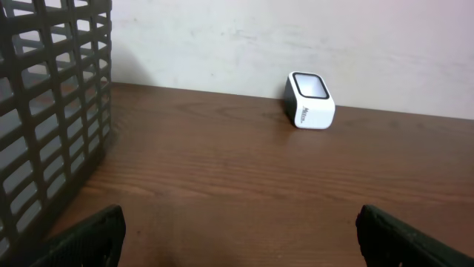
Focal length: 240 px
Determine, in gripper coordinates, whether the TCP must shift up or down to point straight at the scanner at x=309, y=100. down
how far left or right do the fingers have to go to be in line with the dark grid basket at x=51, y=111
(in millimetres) left 154
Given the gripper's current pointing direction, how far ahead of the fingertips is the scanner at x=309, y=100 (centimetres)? 39.2
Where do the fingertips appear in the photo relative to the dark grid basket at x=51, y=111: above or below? below
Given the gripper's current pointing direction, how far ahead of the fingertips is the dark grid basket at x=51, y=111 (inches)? 4.5
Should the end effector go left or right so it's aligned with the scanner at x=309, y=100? right
